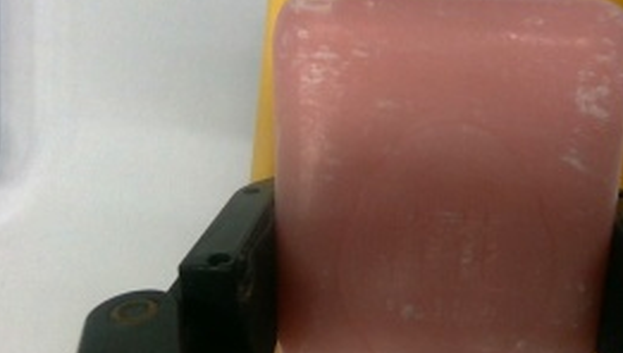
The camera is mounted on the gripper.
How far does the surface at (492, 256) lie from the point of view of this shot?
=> It's 65 millimeters away.
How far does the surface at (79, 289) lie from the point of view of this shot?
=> It's 176 millimeters away.
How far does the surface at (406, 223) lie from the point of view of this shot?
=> It's 66 millimeters away.
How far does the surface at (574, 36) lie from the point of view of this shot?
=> It's 60 millimeters away.
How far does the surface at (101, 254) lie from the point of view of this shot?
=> It's 173 millimeters away.
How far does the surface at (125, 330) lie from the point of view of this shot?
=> It's 63 millimeters away.
